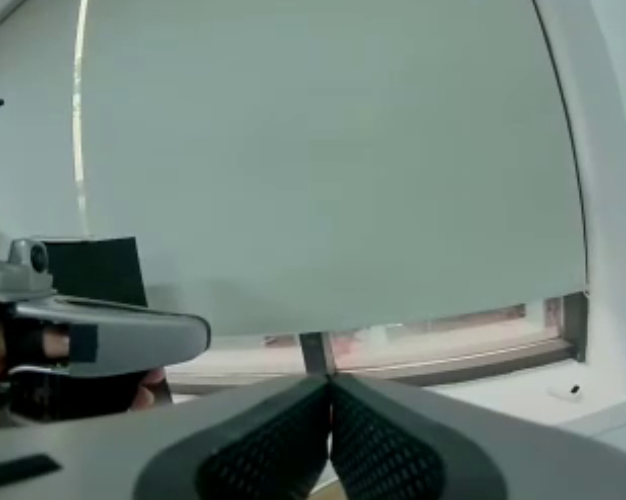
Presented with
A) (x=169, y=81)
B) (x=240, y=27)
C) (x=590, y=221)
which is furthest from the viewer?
(x=169, y=81)

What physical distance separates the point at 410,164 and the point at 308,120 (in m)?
0.313

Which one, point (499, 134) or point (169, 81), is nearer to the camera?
point (499, 134)

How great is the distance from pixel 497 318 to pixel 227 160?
1.195m

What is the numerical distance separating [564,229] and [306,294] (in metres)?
0.780

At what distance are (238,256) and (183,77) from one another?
615 millimetres

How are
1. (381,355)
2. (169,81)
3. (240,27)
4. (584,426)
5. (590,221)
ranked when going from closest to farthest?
(584,426)
(590,221)
(240,27)
(169,81)
(381,355)

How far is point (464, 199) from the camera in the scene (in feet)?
2.513

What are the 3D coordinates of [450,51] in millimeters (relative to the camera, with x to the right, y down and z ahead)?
(384, -563, 714)

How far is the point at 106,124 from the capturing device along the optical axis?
0.977 m

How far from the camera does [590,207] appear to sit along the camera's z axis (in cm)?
67.7

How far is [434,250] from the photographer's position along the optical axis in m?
0.802

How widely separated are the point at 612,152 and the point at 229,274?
44.59 inches

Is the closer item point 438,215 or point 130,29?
point 438,215

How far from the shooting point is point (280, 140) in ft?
2.788

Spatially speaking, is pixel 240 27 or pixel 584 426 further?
pixel 240 27

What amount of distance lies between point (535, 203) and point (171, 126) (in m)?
1.143

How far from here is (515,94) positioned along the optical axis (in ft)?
2.272

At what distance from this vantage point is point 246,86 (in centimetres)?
84.9

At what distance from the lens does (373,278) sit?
2.784ft

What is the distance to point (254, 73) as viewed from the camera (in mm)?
839

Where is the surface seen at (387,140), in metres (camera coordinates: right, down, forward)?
(0.203, -0.300, 0.788)

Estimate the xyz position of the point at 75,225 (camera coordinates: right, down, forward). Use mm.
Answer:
(-947, -83, 1071)
